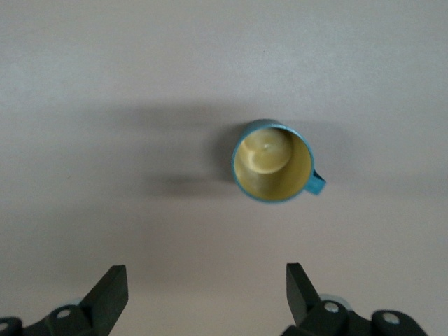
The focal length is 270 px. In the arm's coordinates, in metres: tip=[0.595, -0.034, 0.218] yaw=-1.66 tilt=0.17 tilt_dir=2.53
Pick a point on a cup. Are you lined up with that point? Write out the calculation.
Cup: at (273, 160)
Going straight down, the gripper lands at: (229, 172)
Gap right in the picture ~ 0.059 m
Gap up in the picture ~ 0.016 m
Picture right, in the arm's axes = (cos(yaw), sin(yaw)) = (cos(-1.66), sin(-1.66)) = (-0.089, -0.996)
Picture up, in the arm's axes = (-sin(yaw), cos(yaw)) = (0.996, -0.089)
Move = gap right * picture right + gap up * picture up = 0.059 * (-0.089, -0.996) + 0.016 * (0.996, -0.089) = (0.011, -0.060) m
Goal = tip + move = (0.595, -0.034) + (0.011, -0.060) = (0.606, -0.094) m
Length of the move = sqrt(0.011**2 + (-0.060)**2) = 0.061 m
Lined up (within 0.02 m)? 0.061 >= 0.02, so no
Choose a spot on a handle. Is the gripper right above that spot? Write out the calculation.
Handle: at (315, 185)
Going straight down, the gripper lands at: (229, 172)
Gap right in the picture ~ 0.100 m
Gap up in the picture ~ 0.003 m
Picture right, in the arm's axes = (cos(yaw), sin(yaw)) = (cos(-1.66), sin(-1.66)) = (-0.089, -0.996)
Picture up, in the arm's axes = (-sin(yaw), cos(yaw)) = (0.996, -0.089)
Move = gap right * picture right + gap up * picture up = 0.100 * (-0.089, -0.996) + 0.003 * (0.996, -0.089) = (-0.006, -0.100) m
Goal = tip + move = (0.595, -0.034) + (-0.006, -0.100) = (0.589, -0.134) m
Length of the move = sqrt((-0.006)**2 + (-0.100)**2) = 0.100 m
Lined up (within 0.02 m)? 0.100 >= 0.02, so no
